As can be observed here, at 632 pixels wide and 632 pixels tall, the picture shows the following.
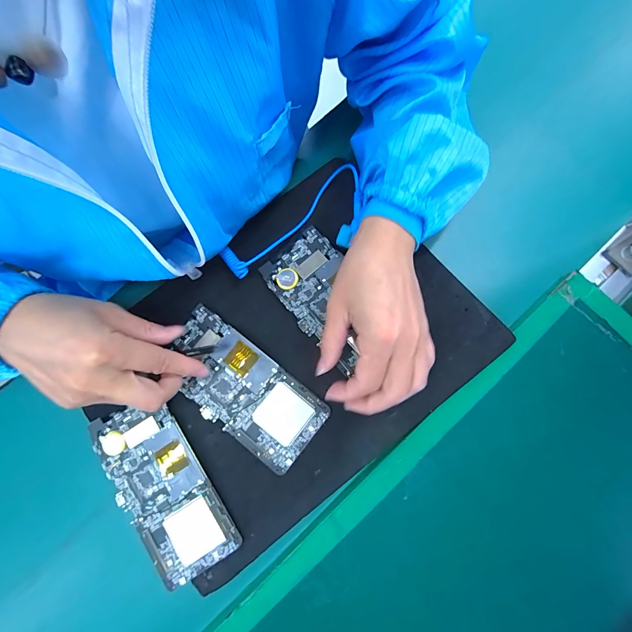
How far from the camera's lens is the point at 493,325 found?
0.980 feet

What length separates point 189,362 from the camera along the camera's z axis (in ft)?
0.91

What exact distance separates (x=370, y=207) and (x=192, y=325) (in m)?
0.19

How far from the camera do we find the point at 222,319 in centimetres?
31.2

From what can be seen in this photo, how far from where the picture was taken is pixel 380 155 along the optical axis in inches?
9.62

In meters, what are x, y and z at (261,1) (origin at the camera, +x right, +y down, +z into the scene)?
(-0.030, -0.174, 0.185)

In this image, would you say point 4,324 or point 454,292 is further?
point 454,292

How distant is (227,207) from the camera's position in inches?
10.70

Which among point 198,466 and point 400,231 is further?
point 198,466

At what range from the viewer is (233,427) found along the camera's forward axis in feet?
0.97

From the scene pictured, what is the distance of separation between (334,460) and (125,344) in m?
0.19

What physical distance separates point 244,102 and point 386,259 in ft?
0.47

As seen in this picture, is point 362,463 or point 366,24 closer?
point 366,24

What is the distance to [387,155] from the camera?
0.24 meters

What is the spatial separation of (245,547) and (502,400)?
321 millimetres

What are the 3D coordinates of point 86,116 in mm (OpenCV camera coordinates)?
(-135, -117, 197)

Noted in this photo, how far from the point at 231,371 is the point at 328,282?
12.1cm

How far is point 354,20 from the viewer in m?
0.23

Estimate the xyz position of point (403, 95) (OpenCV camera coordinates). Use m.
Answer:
(0.073, -0.185, 0.281)

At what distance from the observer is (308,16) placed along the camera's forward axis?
217 millimetres

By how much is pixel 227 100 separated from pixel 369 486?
30.8 cm
